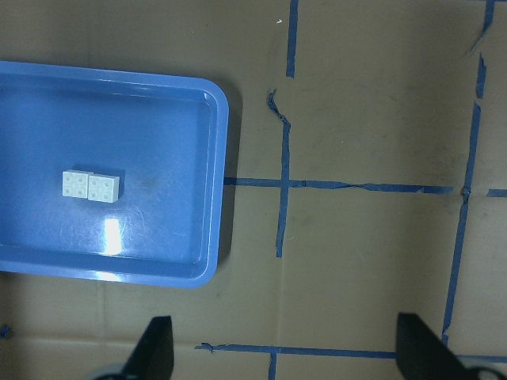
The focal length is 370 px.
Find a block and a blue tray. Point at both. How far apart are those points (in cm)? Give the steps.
Block: pixel (103, 186), depth ~ 46.9 cm
Blue tray: pixel (150, 130), depth ~ 47.5 cm
Gap across the image ~ 9.3 cm
Depth gap = 47.5 - 46.9 = 0.6 cm
Distance = sqrt(gap across the image**2 + depth gap**2) = sqrt(9.3**2 + 0.6**2) = 9.3 cm
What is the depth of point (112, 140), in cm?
47.9
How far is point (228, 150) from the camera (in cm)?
47.9
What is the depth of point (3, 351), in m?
0.532
